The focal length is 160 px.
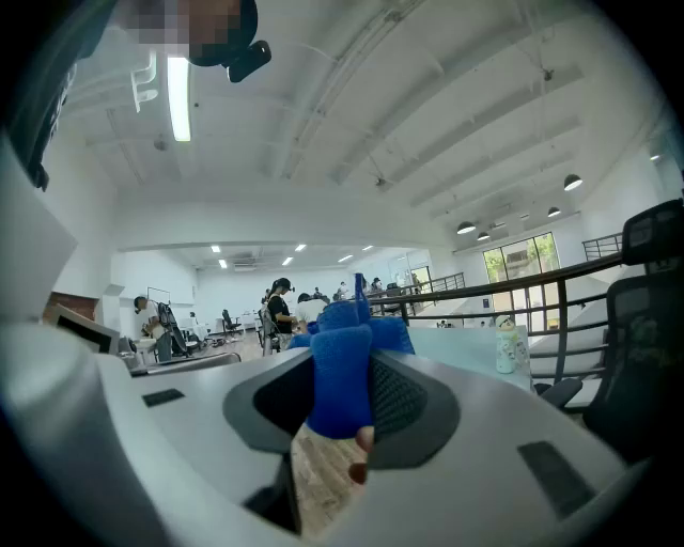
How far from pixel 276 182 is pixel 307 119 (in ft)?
4.56

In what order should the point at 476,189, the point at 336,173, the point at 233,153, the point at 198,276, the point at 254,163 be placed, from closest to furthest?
the point at 233,153, the point at 254,163, the point at 336,173, the point at 476,189, the point at 198,276

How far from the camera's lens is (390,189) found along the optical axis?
4.17 meters

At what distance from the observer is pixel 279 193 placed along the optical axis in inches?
108.21

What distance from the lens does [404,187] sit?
4.14m

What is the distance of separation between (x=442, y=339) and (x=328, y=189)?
3475 millimetres

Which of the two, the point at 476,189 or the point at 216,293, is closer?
the point at 476,189

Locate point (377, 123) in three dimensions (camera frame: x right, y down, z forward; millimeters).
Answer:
(595, -2385, 2115)

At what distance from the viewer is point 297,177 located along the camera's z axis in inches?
117.09

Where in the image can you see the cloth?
(342, 369)

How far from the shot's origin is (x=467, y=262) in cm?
595.4

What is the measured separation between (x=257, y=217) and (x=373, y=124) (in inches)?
99.37

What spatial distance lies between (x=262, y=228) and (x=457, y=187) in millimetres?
5357

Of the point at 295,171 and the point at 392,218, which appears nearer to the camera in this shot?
the point at 295,171

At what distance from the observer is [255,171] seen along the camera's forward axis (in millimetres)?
2512

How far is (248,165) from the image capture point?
7.580 feet

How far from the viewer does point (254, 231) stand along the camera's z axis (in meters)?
2.35

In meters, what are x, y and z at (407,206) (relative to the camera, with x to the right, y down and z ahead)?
(2.254, -2.015, 5.086)
